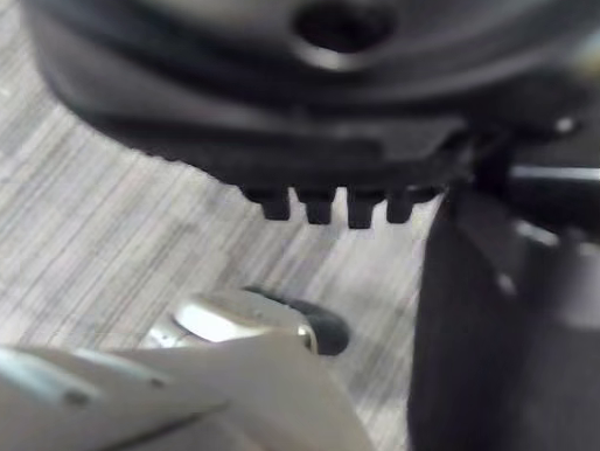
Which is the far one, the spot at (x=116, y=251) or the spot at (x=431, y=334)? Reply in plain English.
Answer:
Between the spot at (x=116, y=251) and the spot at (x=431, y=334), the more distant from the lens is the spot at (x=116, y=251).
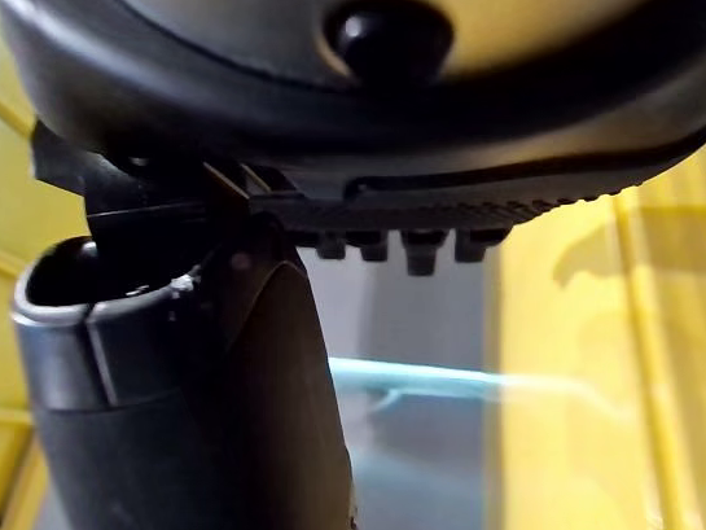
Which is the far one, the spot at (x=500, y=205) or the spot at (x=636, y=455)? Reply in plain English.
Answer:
Between the spot at (x=500, y=205) and the spot at (x=636, y=455), the more distant from the lens is the spot at (x=636, y=455).
